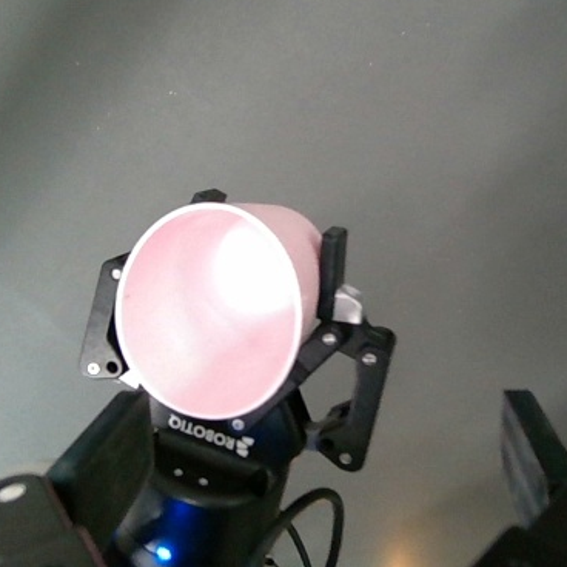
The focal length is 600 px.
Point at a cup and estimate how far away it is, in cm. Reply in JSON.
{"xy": [213, 307], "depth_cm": 25.5}
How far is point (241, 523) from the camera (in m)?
0.249
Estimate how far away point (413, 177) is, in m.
0.606
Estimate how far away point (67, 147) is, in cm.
66.9
